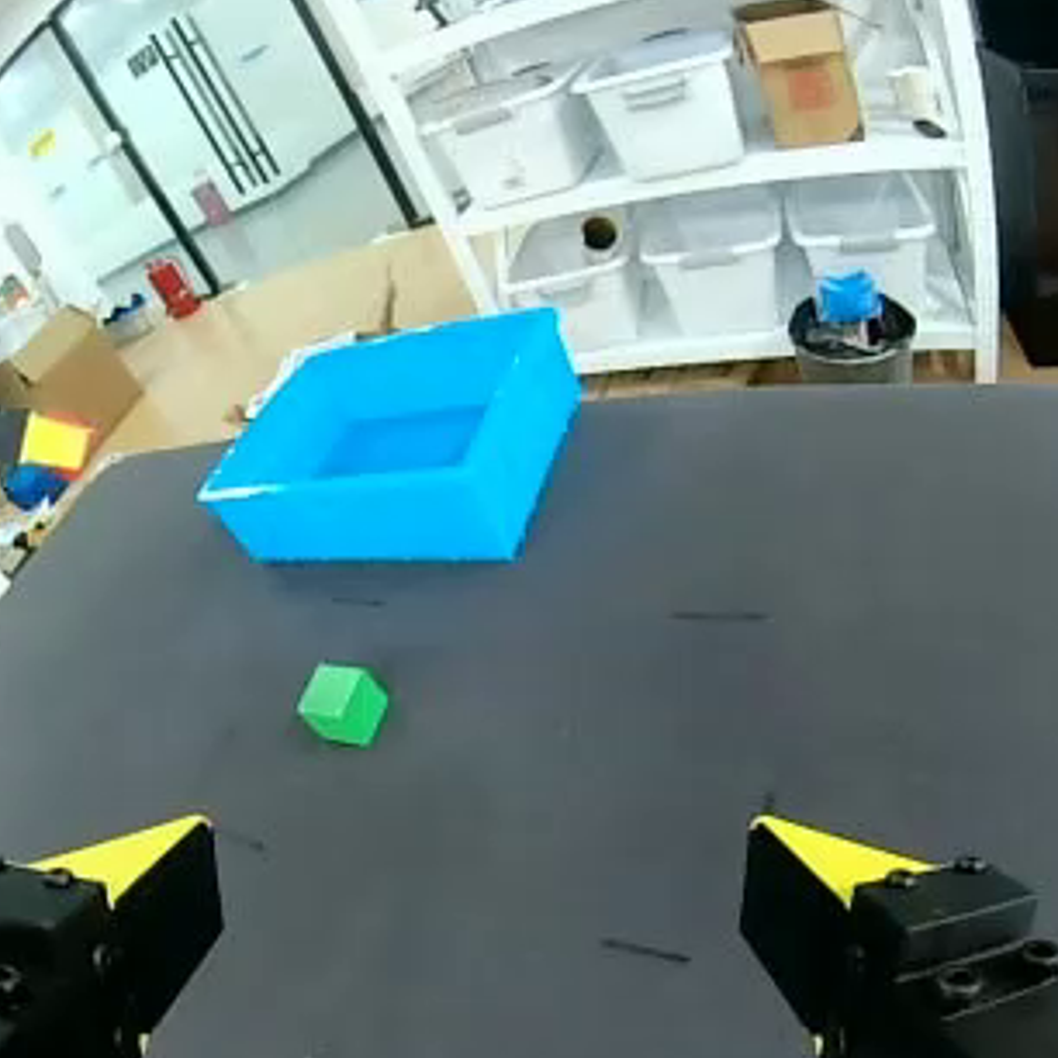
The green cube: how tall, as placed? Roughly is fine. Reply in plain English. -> It stands 28 mm high.
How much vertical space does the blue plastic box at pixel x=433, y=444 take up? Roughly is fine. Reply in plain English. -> Its top is 73 mm up.
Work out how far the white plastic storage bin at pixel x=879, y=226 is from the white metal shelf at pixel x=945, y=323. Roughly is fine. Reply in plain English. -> It's about 246 mm.
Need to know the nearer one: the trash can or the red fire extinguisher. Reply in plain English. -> Looks like the trash can.
